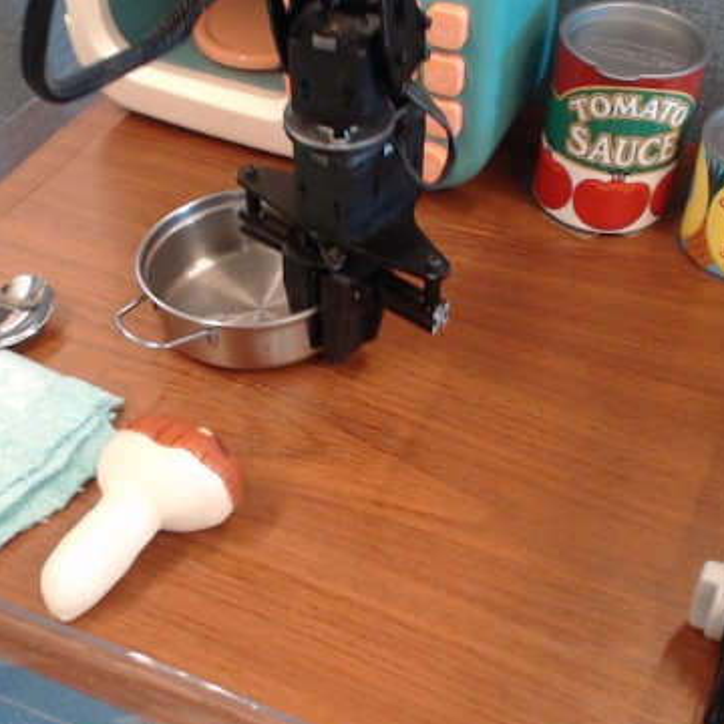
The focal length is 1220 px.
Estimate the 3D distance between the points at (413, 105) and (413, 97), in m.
0.003
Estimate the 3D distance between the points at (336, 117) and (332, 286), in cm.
7.2
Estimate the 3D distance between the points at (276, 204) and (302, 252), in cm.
2.1
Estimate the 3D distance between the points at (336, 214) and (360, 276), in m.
0.027
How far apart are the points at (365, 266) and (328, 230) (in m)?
0.020
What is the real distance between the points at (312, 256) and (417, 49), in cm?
9.2
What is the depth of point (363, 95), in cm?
41.9
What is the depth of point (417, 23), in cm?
42.5
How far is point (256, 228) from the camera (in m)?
0.504
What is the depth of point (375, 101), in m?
0.430
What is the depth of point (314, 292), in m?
0.497
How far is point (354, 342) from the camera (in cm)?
49.5
